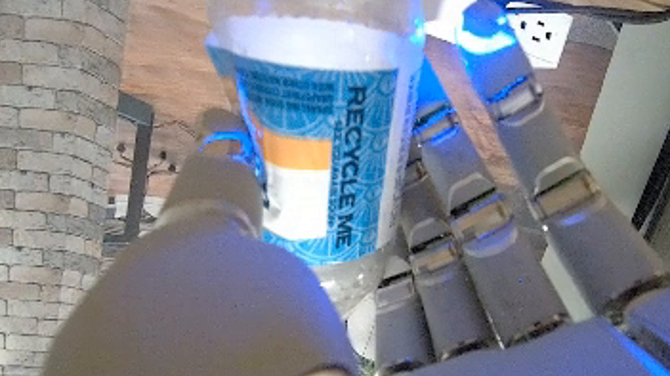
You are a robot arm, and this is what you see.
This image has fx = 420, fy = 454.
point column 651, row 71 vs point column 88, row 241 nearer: point column 88, row 241
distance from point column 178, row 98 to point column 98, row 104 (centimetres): 7
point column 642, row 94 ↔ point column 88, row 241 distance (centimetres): 162
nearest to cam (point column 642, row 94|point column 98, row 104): point column 98, row 104
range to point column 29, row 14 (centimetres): 42
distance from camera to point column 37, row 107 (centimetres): 43
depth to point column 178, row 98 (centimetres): 46
